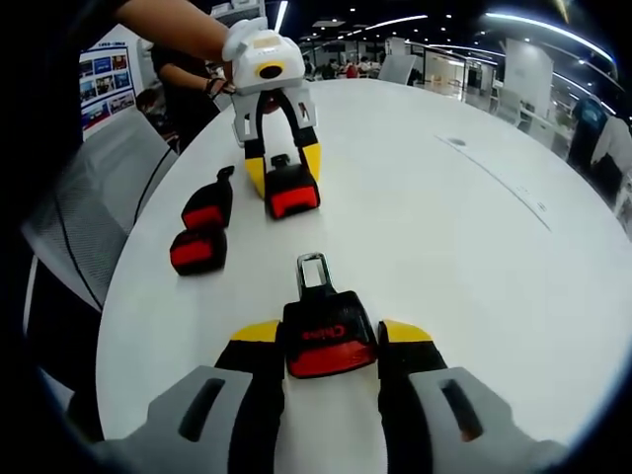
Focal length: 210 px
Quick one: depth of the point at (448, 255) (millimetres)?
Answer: 156mm
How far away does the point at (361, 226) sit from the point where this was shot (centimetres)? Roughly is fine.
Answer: 19cm
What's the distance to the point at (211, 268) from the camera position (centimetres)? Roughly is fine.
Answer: 16cm
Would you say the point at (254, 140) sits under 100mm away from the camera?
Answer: Nope
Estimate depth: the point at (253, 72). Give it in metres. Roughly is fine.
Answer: 0.15m
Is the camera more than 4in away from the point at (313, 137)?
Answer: Yep
